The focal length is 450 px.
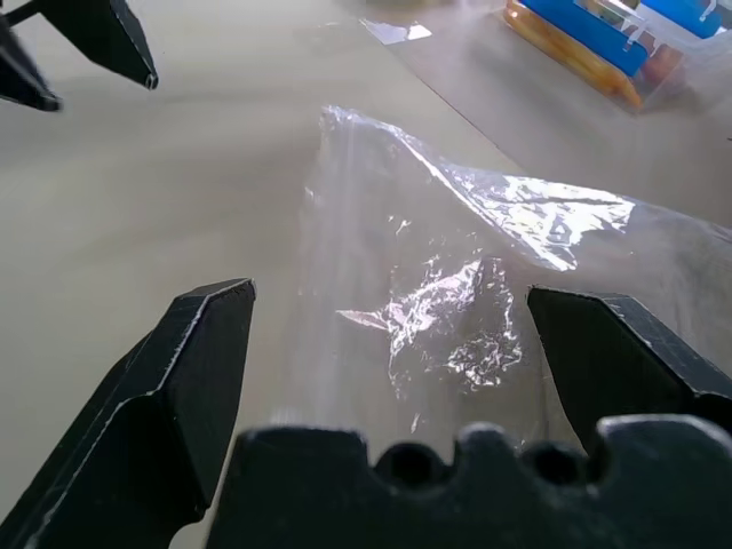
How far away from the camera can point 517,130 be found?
0.974 ft

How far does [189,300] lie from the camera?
0.252 feet

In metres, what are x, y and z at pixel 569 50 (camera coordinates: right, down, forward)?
(0.166, -0.177, 0.351)

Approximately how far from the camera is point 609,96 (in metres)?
0.340

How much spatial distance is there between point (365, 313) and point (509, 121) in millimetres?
188

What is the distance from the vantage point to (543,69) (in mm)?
349

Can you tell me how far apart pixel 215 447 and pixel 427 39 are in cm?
36.1

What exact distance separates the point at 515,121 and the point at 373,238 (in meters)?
0.156

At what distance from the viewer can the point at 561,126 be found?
0.306 metres

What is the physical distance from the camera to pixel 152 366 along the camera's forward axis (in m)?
0.060

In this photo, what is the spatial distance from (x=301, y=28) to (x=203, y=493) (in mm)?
348

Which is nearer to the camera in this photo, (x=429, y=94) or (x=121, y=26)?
(x=121, y=26)

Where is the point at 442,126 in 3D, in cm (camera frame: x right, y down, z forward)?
(5.3, -9.5, 28.8)

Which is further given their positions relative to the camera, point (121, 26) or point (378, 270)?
point (378, 270)

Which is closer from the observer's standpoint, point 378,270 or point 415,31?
point 378,270

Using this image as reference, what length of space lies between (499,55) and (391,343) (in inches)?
10.97

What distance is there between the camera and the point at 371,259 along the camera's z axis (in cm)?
21.2

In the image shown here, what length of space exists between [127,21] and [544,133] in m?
0.252

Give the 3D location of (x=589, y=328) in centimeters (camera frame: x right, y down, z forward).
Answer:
(3.9, 1.0, 7.6)

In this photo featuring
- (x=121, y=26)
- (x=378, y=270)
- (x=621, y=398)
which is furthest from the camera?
(x=378, y=270)

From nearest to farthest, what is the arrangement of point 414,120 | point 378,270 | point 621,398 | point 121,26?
1. point 621,398
2. point 121,26
3. point 378,270
4. point 414,120

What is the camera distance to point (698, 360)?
2.41 inches

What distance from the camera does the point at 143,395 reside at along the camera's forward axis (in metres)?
0.056
